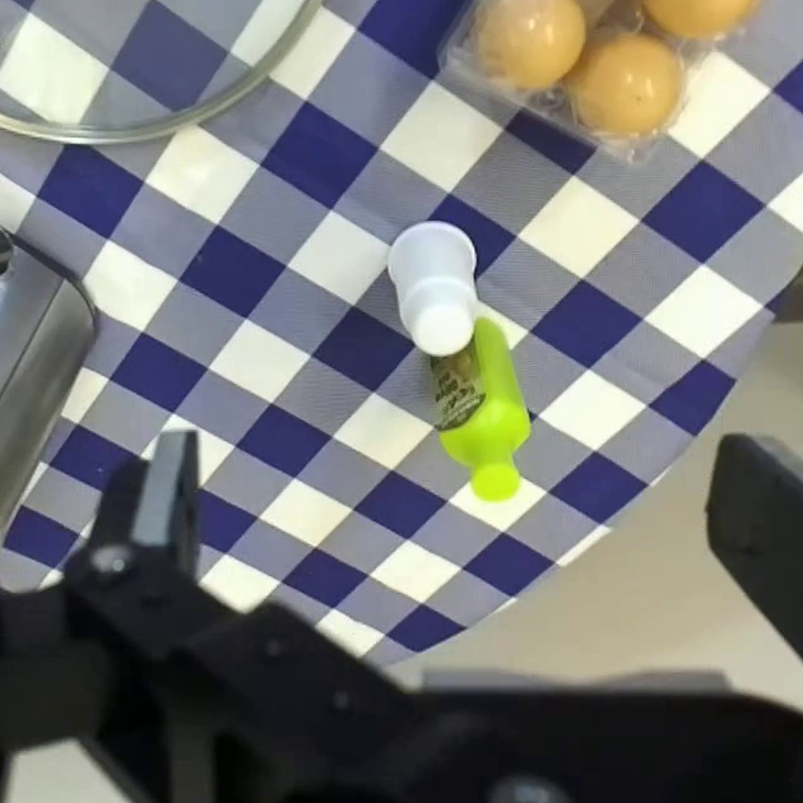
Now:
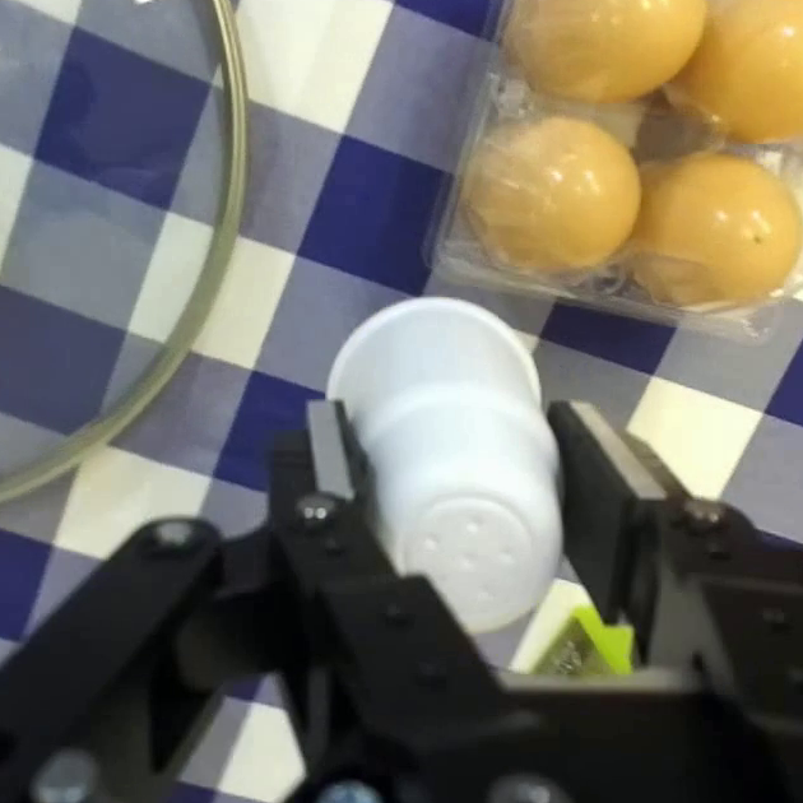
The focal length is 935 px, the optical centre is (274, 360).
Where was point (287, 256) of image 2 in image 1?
[349, 29]
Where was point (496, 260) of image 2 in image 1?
[480, 70]
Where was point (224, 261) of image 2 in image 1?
[307, 21]
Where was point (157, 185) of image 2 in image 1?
out of view
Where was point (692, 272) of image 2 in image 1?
[595, 110]
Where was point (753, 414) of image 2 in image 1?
[632, 220]
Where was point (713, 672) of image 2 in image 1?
on the gripper
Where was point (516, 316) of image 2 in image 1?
[491, 112]
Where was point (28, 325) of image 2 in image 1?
[165, 31]
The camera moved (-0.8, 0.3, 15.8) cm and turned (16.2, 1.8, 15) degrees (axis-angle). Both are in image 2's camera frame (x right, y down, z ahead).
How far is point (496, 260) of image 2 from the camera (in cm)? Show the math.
Match in image 1: (480, 70)
Lens distortion: small
With the camera's turn undone = (480, 70) rotated by (-16.2, -1.8, -15) degrees = (396, 304)
Shift in x = 396 - 496 = -100 px
Pixels from centre = 396 - 274 = 122 px
Depth = (focal length · move right - pixels from centre · move ahead) / shift = (935 · (-0.8) - 122 · 15.8) / (-100) = (-748 - 1927.6) / (-100) = -2675.6 / (-100) = 26.8 cm
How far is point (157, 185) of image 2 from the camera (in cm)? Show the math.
Match in image 1: out of view, so can't triangulate
Estimated depth ≈ 28.7 cm
